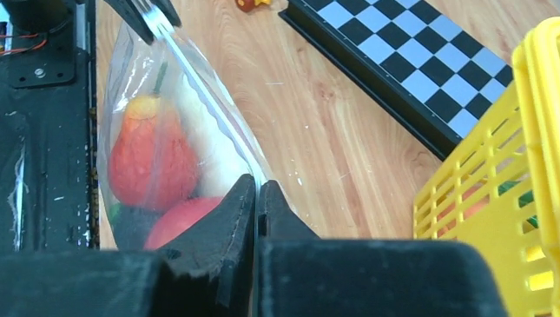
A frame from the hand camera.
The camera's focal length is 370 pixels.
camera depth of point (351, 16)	47.9 centimetres
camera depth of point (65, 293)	3.2 centimetres
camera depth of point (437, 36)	48.4 centimetres
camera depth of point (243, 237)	9.1 centimetres
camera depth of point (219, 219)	10.0 centimetres
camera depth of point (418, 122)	44.5 centimetres
